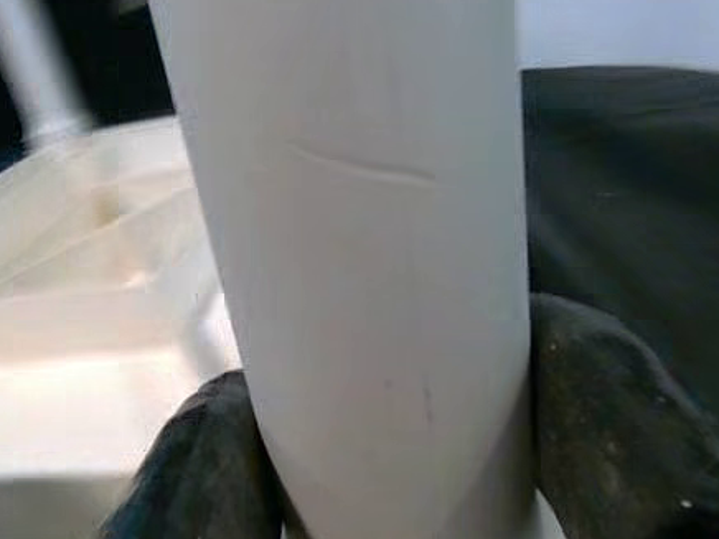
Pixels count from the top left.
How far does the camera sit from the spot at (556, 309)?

8.5 centimetres

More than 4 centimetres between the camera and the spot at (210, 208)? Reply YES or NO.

YES

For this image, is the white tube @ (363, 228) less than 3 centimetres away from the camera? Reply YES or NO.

NO

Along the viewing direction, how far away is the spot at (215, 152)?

6.5 centimetres

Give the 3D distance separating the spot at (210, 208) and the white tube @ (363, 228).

1.7 centimetres

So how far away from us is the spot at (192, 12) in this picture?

6.1 centimetres

